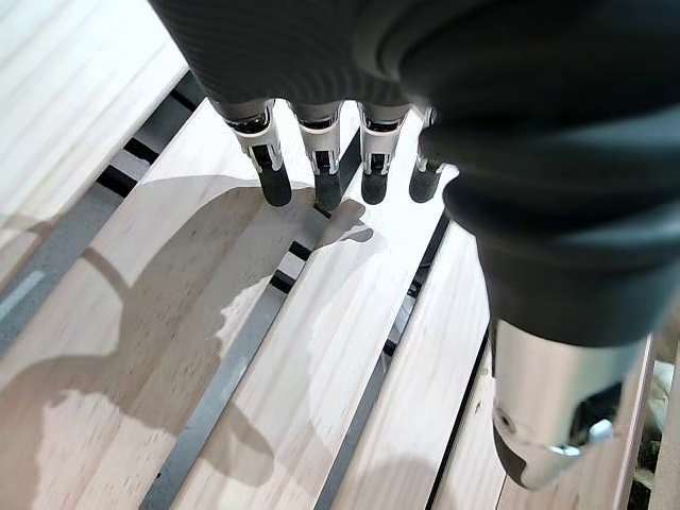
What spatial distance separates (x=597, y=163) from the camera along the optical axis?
2.03 inches

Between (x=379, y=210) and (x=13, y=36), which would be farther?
(x=379, y=210)

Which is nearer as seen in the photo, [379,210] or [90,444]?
[90,444]

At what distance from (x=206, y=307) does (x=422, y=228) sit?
0.152 meters

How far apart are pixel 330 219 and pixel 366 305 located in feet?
0.197

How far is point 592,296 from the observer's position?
0.221 feet

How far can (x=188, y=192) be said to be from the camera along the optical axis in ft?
0.546

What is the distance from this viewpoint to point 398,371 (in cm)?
22.4

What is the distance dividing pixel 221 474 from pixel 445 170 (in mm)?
222

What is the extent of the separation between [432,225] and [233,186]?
14.1 centimetres

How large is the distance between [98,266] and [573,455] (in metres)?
0.191

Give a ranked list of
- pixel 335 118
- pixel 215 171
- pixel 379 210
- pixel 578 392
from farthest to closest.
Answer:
pixel 379 210 > pixel 215 171 > pixel 335 118 > pixel 578 392

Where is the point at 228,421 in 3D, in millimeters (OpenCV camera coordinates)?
(-62, 77, 174)

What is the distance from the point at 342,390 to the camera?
0.676 ft

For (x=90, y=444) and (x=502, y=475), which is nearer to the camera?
(x=90, y=444)

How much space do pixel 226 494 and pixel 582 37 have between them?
21.4 centimetres

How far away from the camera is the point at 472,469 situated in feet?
0.783

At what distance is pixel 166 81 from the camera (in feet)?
0.533

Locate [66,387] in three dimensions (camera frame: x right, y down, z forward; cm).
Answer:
(-12.0, 4.8, 14.2)

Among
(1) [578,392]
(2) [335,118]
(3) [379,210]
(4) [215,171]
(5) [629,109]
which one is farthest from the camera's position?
(3) [379,210]

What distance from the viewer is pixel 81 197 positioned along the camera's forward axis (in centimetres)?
14.8

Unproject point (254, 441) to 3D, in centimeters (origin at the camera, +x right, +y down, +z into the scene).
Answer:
(-5.0, 9.0, 17.9)

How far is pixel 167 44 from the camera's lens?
0.162 metres
